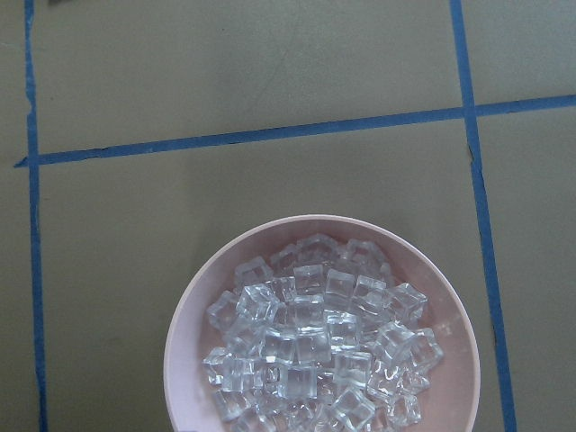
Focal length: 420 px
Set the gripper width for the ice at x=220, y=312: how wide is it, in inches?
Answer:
0.8
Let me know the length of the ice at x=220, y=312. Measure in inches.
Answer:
1.2
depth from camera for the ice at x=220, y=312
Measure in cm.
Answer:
32.2
